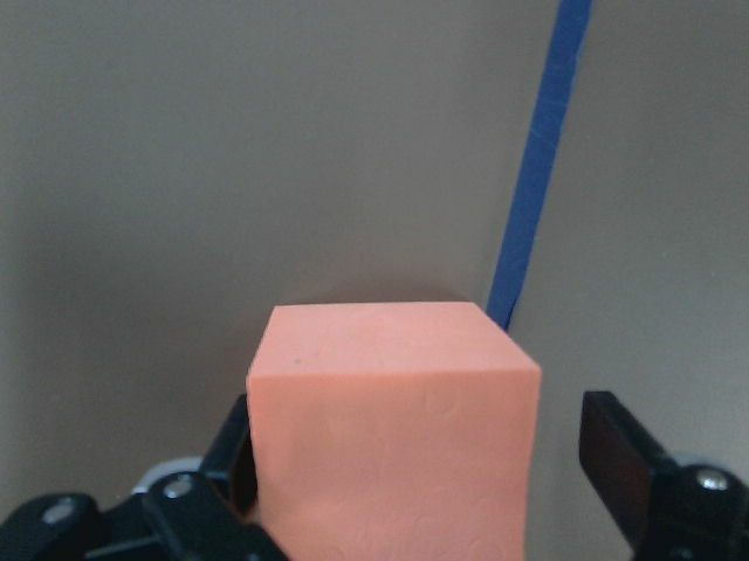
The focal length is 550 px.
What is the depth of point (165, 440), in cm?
17.5
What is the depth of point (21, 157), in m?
0.154
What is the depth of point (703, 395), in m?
0.187
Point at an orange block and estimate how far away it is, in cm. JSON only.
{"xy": [393, 409], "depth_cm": 11.5}
